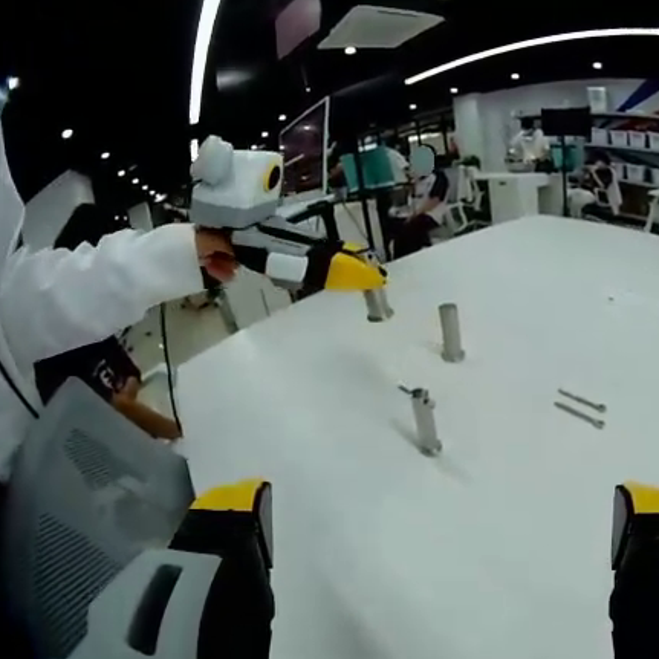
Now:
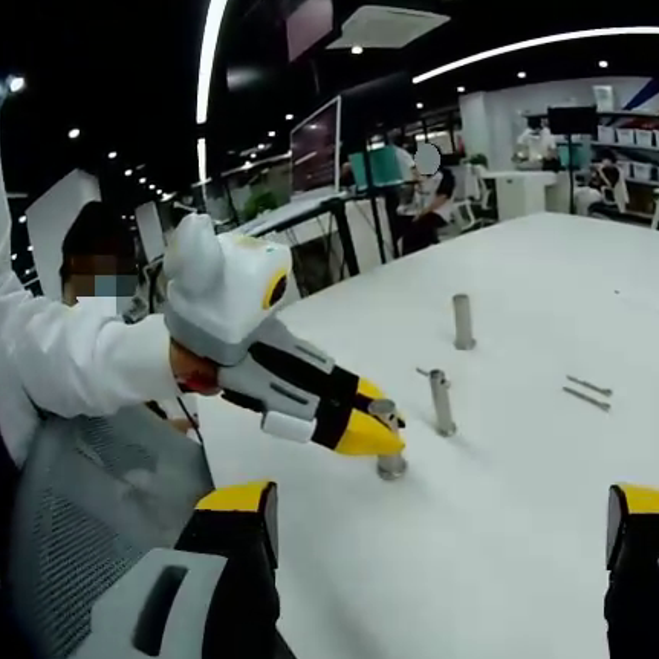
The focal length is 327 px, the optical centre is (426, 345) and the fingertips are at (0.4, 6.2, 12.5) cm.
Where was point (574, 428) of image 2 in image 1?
[565, 446]
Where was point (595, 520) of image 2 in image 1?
[592, 534]
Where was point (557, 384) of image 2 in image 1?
[548, 398]
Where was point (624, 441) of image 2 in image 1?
[618, 454]
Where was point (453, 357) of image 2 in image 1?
[440, 369]
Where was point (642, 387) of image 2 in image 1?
[637, 399]
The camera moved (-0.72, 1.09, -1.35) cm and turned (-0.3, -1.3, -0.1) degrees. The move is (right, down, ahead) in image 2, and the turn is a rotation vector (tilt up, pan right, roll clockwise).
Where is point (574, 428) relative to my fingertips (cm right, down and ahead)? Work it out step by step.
Same point in image 1: (565, 446)
Lens distortion: too large to triangulate
Estimated depth ≈ 25.5 cm
Right of the camera ≈ 12.7 cm
Down from the camera ≈ 7.1 cm
Offset = (right, down, depth) - fingertips = (12.7, 7.1, 25.5) - (0.4, 6.2, 12.5) = (12.3, 0.9, 13.0) cm
Between the fingers? no
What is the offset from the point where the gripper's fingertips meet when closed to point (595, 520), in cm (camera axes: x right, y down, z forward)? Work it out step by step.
Same point in image 1: (592, 534)
Lens distortion: too large to triangulate
Estimated depth ≈ 17.9 cm
Right of the camera ≈ 11.6 cm
Down from the camera ≈ 12.0 cm
Offset = (right, down, depth) - fingertips = (11.6, 12.0, 17.9) - (0.4, 6.2, 12.5) = (11.2, 5.8, 5.4) cm
Between the fingers? no
